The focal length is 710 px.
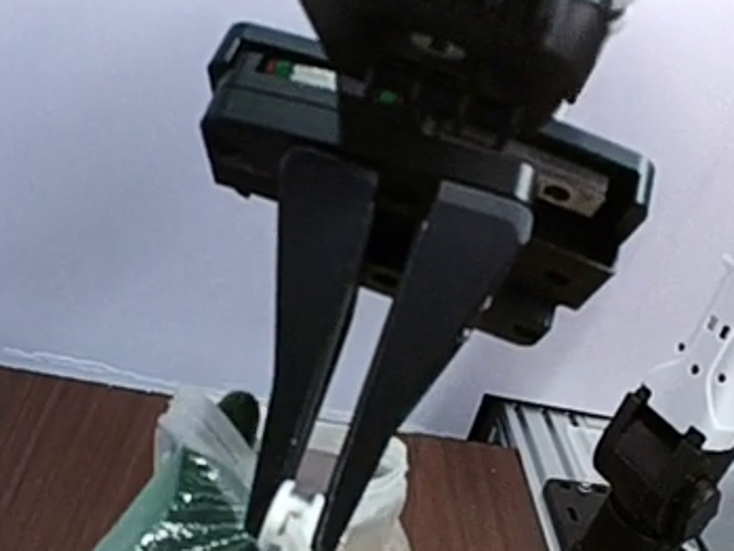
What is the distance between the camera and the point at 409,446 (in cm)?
58.6

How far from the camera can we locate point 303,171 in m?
0.138

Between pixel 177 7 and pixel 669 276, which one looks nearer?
pixel 177 7

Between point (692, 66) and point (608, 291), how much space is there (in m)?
0.220

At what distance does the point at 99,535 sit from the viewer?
0.416 m

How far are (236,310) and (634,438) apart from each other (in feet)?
1.164

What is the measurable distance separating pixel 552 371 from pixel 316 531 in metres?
0.566

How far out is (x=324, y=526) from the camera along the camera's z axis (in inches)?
5.33

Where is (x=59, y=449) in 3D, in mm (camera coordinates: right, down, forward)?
(-229, 127, 482)

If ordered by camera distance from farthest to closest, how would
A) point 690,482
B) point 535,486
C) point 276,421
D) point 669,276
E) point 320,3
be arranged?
point 669,276, point 535,486, point 690,482, point 276,421, point 320,3

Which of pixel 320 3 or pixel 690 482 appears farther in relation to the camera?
pixel 690 482

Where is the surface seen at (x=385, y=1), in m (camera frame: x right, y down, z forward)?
(0.002, -0.030, 0.074)

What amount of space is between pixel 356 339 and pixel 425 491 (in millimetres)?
146

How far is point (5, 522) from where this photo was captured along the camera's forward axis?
15.89 inches

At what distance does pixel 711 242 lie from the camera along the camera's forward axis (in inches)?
24.52

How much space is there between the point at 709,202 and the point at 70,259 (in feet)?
1.908

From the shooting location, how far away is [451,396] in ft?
2.197

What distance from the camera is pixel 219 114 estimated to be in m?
0.141

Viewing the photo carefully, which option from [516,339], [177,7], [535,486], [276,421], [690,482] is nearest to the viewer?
[276,421]

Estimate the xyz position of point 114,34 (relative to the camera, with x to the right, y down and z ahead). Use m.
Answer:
(-0.195, -0.196, 0.519)

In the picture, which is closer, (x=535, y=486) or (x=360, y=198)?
(x=360, y=198)

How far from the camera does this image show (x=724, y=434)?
39.3 centimetres

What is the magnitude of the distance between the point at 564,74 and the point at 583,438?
2.060ft
